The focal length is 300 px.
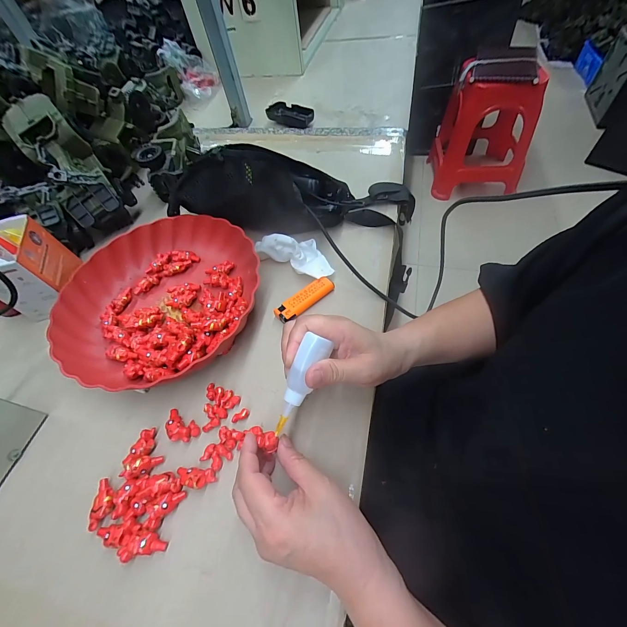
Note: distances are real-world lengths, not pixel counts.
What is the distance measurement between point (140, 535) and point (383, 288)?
13.55 inches

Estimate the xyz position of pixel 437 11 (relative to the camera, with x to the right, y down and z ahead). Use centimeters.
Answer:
(52.4, -128.0, 127.3)

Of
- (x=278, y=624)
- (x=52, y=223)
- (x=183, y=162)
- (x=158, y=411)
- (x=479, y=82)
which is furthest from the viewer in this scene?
(x=479, y=82)

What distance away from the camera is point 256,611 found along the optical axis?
227 mm

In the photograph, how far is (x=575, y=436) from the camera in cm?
16.8

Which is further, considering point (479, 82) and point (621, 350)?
point (479, 82)

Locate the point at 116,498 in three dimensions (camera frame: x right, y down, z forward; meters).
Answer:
(-0.176, 0.165, 0.268)

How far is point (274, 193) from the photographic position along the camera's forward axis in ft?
1.258

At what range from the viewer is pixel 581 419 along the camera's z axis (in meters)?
0.169

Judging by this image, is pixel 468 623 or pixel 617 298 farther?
pixel 468 623

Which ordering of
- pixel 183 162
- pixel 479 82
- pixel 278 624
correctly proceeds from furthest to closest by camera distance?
pixel 479 82 > pixel 183 162 > pixel 278 624

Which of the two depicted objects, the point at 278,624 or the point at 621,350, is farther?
the point at 278,624

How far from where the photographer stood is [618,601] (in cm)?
14.0

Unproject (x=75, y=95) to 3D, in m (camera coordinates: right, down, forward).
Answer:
(-0.392, -0.358, 0.493)

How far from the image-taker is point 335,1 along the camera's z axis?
1300 millimetres

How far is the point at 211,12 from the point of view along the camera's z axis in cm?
56.6

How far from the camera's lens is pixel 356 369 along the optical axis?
251 mm

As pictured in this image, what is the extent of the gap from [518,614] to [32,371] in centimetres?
52.5

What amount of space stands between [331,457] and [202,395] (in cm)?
15.1

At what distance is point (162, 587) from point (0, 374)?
0.327m

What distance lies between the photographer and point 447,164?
1437 millimetres

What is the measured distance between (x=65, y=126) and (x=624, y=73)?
2657 mm

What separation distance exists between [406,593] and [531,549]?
3.33 inches
